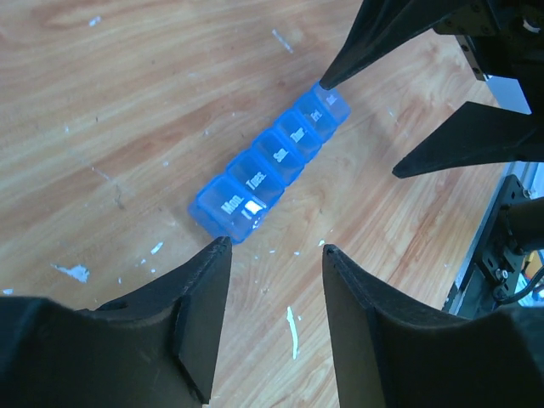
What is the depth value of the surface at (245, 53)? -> about 27.3 centimetres
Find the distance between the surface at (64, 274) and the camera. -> about 16.5 centimetres
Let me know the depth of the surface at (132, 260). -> about 18.4 centimetres
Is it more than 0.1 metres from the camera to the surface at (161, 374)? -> no
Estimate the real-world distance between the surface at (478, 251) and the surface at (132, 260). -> about 36.9 centimetres
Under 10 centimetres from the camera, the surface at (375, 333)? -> yes
